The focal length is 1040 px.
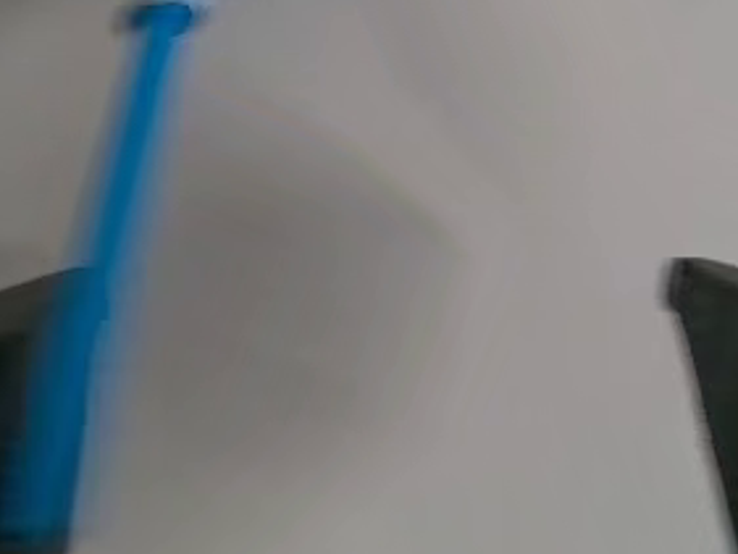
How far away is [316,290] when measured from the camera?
0.373ft

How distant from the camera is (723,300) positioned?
0.306 feet

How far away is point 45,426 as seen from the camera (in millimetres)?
76

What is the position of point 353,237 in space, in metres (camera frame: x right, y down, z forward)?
(-0.002, -0.005, 0.118)

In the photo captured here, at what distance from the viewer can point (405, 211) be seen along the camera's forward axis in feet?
0.400

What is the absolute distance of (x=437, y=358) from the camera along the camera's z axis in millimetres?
116

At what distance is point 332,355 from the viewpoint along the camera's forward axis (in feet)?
0.365

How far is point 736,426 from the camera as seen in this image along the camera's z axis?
0.092 m

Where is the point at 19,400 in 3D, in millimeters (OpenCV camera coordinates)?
(-26, 9, 76)

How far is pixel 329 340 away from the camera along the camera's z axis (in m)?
0.112

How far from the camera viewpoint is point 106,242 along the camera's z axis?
0.090 metres

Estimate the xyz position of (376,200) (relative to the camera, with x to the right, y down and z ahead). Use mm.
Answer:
(1, -9, 121)
